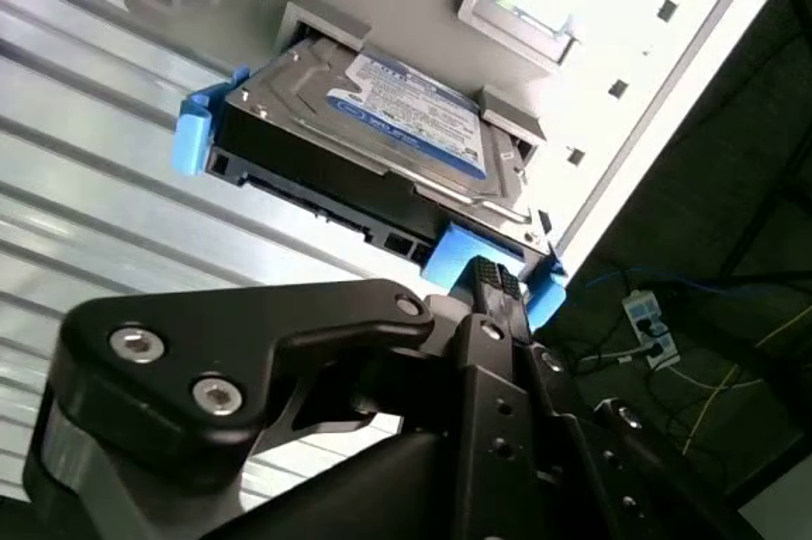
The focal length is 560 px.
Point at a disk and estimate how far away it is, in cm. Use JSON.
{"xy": [407, 106], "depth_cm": 21.1}
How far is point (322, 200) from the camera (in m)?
0.160
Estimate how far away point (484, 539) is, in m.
0.067
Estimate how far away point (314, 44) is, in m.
0.219
